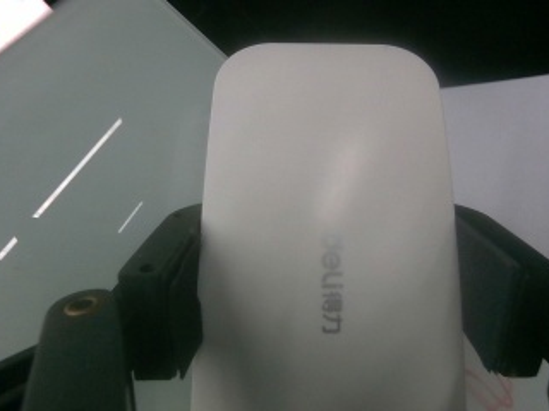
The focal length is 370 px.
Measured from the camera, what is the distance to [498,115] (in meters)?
0.370

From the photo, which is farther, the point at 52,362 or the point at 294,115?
the point at 294,115

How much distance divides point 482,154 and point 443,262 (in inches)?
12.61

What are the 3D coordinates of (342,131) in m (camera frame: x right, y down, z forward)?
(0.016, -0.018, 0.089)

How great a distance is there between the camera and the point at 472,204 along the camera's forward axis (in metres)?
0.324

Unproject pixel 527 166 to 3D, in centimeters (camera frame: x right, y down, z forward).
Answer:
(22.2, -3.4, 31.7)

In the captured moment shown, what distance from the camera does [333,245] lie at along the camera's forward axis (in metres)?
0.083

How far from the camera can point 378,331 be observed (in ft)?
0.259

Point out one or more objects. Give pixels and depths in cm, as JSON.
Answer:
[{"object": "eraser", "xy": [326, 223], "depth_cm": 8.5}]

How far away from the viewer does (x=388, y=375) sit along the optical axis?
0.078 metres

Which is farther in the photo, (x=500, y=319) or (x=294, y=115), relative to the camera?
(x=294, y=115)

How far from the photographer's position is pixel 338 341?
79 mm

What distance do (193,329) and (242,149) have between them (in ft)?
0.139

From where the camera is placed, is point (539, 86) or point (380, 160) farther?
point (539, 86)

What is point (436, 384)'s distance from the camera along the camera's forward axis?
77 mm

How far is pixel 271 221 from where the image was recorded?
86 mm

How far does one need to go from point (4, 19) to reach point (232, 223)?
152.4 cm

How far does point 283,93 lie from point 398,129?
2.9 cm
